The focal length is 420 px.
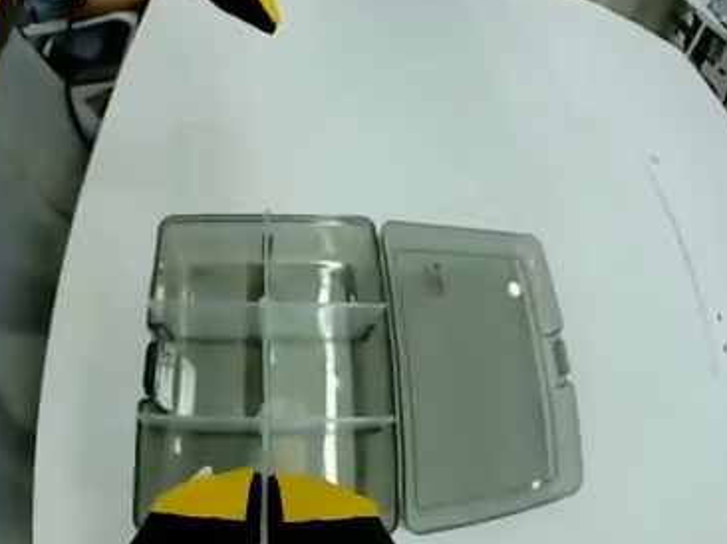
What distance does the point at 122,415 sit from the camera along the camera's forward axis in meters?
0.191

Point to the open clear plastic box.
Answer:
(207,362)

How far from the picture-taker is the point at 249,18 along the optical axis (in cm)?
16.1

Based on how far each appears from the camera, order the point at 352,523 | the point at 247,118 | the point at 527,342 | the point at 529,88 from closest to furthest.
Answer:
the point at 352,523, the point at 527,342, the point at 247,118, the point at 529,88

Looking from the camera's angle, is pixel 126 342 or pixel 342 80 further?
pixel 342 80

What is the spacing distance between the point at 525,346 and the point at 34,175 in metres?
0.349

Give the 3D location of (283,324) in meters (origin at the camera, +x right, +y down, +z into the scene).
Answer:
(-0.042, 0.028, 0.216)

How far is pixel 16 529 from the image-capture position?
6.13 inches

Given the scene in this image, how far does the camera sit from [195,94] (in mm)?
310

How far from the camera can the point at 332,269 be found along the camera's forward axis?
256 millimetres

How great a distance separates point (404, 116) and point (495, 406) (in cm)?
23.8

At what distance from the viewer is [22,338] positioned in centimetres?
21.0

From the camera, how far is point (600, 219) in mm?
337

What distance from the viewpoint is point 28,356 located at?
0.212 meters

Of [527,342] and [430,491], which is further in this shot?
[527,342]

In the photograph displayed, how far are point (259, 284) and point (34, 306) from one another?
165 mm

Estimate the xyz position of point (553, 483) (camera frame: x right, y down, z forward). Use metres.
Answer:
(0.114, 0.114, 0.199)

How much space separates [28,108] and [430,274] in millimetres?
298
